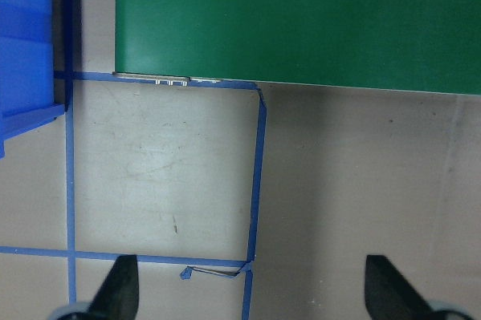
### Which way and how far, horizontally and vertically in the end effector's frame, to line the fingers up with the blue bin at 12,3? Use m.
Left by 0.217 m and up by 0.154 m

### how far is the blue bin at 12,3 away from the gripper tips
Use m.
Approximately 0.338 m

